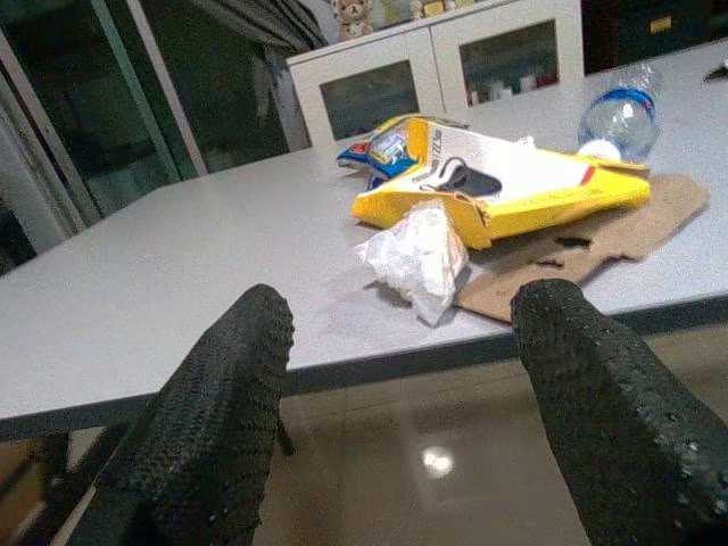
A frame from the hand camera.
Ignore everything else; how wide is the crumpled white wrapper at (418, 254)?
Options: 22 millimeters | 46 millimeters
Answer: 46 millimeters
